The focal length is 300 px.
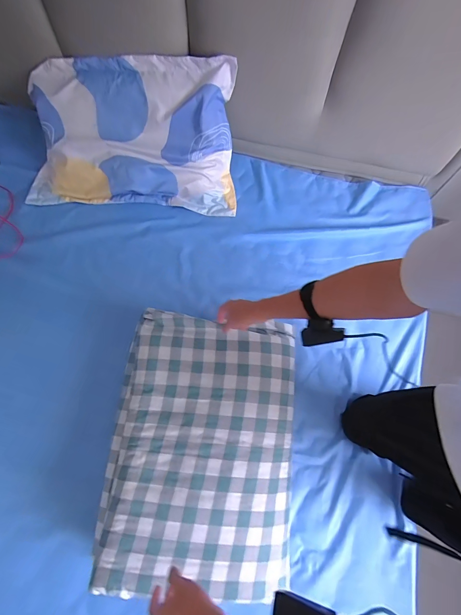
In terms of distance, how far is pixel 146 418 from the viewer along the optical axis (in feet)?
2.282

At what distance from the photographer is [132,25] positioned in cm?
96.0

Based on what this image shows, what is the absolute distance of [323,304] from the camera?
0.477m

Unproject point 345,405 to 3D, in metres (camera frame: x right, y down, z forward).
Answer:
(0.328, 0.280, 0.850)

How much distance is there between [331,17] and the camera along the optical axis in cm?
94.1

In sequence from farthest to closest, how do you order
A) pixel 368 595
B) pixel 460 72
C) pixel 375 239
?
pixel 460 72 > pixel 375 239 > pixel 368 595

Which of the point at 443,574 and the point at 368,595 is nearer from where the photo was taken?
the point at 443,574

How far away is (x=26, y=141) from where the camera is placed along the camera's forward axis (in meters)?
1.100

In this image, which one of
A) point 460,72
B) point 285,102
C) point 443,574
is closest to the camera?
point 443,574

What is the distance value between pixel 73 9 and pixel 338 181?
1005 mm

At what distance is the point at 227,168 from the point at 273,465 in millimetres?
893

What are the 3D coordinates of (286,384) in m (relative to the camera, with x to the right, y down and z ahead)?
(0.139, 0.190, 0.737)

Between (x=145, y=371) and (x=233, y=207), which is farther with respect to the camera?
(x=233, y=207)

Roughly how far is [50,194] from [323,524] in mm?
1308

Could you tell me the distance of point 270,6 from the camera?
939 mm

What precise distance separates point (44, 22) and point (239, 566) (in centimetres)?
154.5

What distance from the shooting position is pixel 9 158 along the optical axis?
108.9 centimetres

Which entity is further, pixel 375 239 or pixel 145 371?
pixel 375 239

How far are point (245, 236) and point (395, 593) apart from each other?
0.990m

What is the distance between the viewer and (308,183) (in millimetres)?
1046

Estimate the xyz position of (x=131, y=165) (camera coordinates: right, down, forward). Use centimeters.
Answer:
(-31.8, -45.3, 95.5)

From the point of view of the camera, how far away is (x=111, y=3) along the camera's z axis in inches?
35.58

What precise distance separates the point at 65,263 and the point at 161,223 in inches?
13.53
